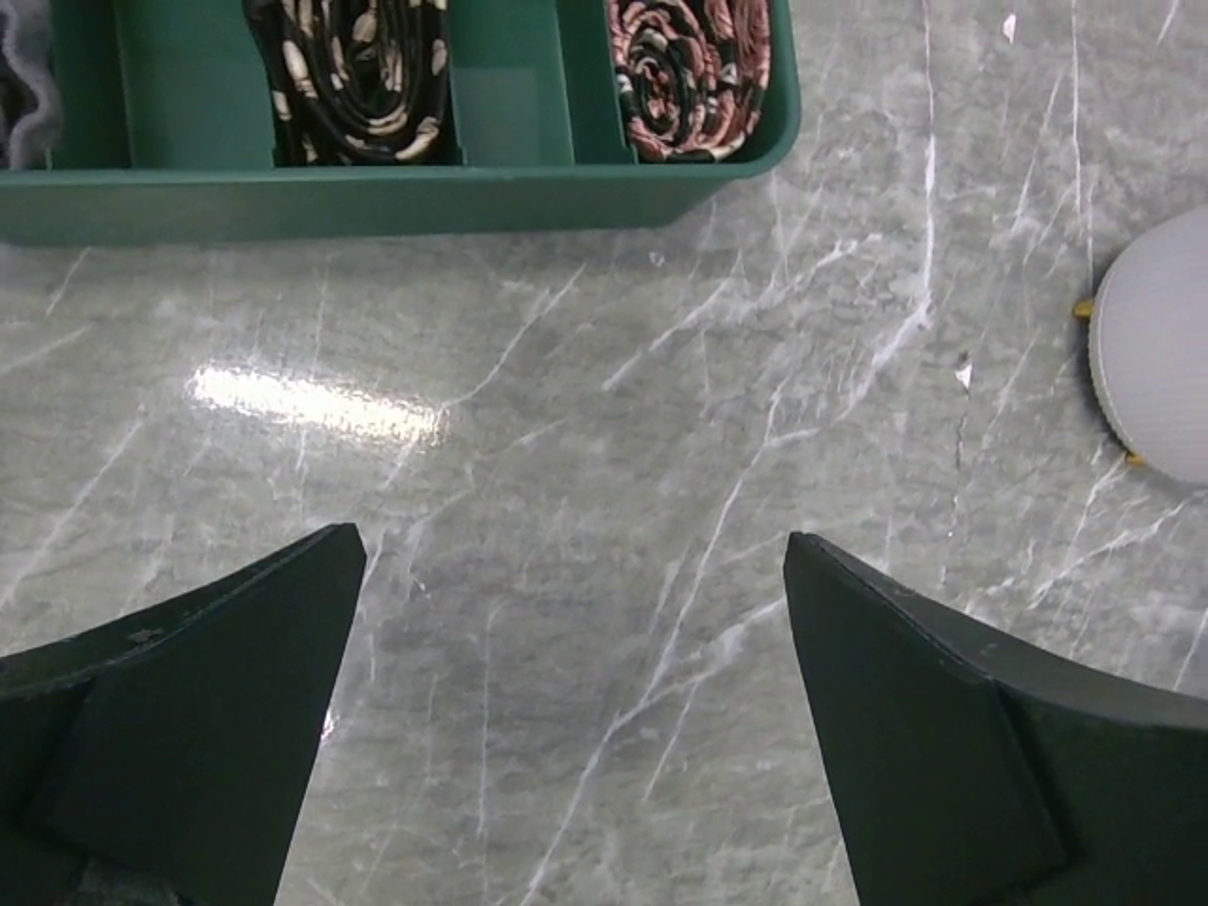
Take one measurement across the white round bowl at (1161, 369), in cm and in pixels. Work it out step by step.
Physical span ~ 11.7 cm
Edge pixels: (1141, 236), (1141, 461)
Span in the image = 461 - 236 = 225 px
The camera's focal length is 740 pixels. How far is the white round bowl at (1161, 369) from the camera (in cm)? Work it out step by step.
Depth = focal length * physical span / span in the image = 740 * 11.7 / 225 = 38.5 cm
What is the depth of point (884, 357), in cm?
37.3
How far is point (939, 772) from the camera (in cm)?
8.2
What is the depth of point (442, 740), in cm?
30.8
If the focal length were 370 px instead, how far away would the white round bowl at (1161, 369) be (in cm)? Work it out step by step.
Depth = focal length * physical span / span in the image = 370 * 11.7 / 225 = 19.2 cm
